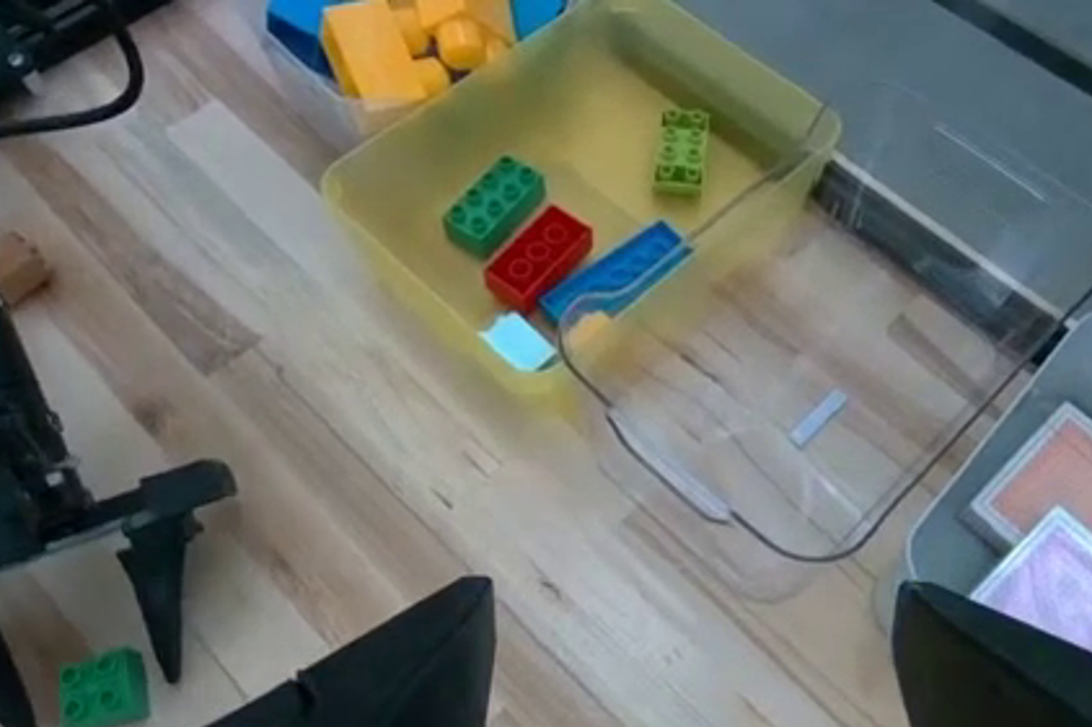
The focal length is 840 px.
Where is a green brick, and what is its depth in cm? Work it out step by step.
Position in the image: (500, 197)
Edge pixels: (457, 245), (534, 168)
Size in pixels = sqrt((534 - 457)^2 + (245 - 168)^2) = 109 px
Actual size: about 7.0 cm
Distance from the camera = focal length * actual size / size in pixels = 840 * 7.0 / 109 = 53.9 cm
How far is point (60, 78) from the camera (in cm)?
58.6
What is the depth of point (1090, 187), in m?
1.683
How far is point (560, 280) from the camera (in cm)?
51.6
